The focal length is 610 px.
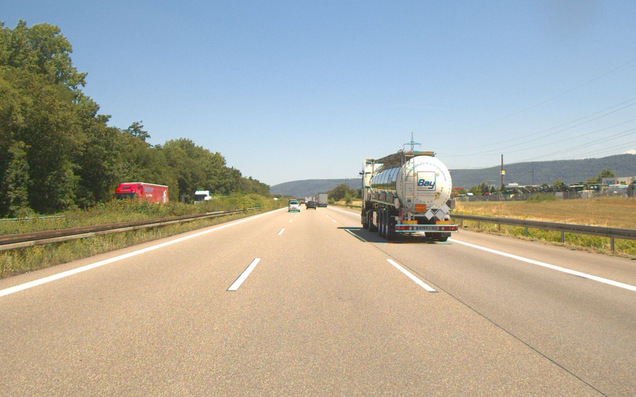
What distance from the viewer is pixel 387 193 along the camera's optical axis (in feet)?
82.9

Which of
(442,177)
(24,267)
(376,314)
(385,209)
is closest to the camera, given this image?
(376,314)

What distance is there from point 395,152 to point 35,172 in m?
58.3

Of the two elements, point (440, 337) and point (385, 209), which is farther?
point (385, 209)

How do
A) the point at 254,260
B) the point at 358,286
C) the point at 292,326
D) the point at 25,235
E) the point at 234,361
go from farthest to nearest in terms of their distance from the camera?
the point at 254,260 → the point at 25,235 → the point at 358,286 → the point at 292,326 → the point at 234,361

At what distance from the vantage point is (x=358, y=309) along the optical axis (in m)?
8.77

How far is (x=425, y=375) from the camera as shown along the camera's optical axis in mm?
5495

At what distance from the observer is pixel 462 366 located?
575cm

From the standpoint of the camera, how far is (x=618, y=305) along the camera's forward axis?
928cm

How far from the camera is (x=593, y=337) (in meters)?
7.10

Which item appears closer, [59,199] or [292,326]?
[292,326]

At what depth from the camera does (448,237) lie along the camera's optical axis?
23.9 meters

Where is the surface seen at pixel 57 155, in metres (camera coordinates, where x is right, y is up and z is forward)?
(-30.20, 4.76, 71.29)

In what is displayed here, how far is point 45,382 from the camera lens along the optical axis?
17.1ft

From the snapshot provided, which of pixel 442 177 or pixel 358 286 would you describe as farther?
pixel 442 177

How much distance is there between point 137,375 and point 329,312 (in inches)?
138

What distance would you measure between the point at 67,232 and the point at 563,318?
12777mm

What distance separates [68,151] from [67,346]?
73402 millimetres

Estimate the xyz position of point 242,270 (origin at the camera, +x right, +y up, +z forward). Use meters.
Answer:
(-1.69, -1.52, 13.63)

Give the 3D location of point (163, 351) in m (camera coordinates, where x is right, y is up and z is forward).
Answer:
(-1.59, -1.51, 6.32)

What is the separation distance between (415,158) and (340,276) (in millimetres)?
10896

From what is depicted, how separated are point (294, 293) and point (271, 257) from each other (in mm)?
6533

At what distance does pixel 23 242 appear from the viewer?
1388 centimetres
